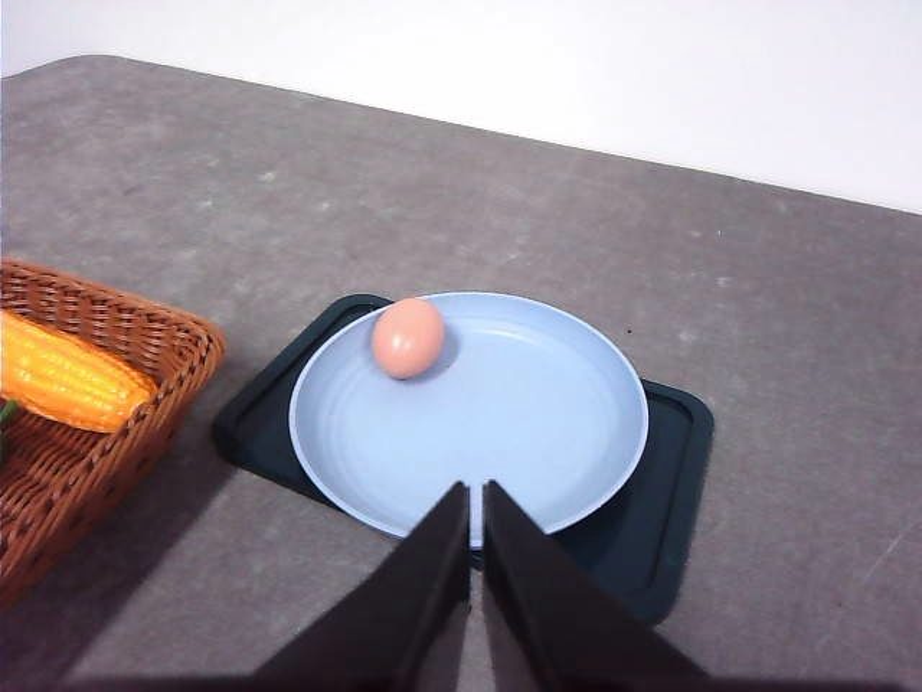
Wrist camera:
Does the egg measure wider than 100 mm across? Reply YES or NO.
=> NO
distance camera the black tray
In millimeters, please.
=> 334 mm
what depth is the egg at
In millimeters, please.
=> 392 mm
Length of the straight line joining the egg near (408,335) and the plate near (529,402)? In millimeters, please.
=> 85 mm
